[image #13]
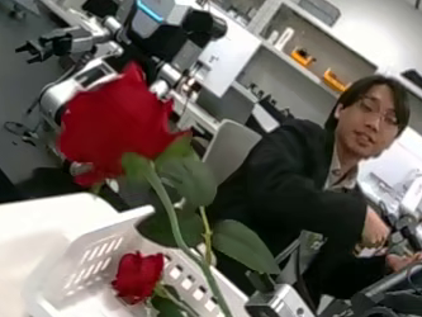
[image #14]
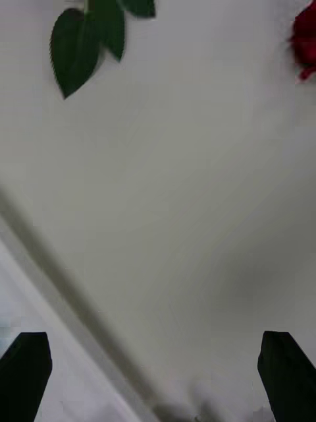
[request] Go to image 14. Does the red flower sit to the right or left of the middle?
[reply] right
